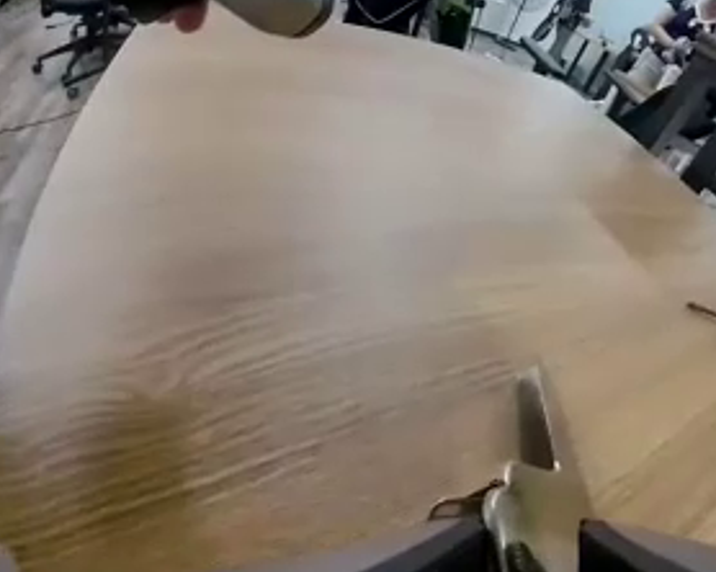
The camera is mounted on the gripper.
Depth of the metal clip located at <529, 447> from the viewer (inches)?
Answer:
5.9 inches
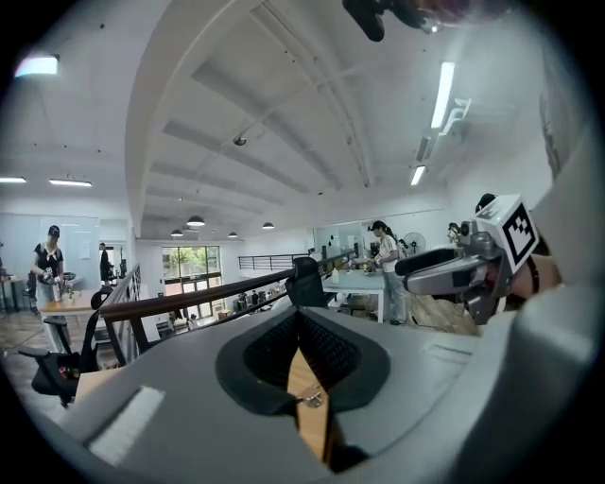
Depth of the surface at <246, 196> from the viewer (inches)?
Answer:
218.0 inches
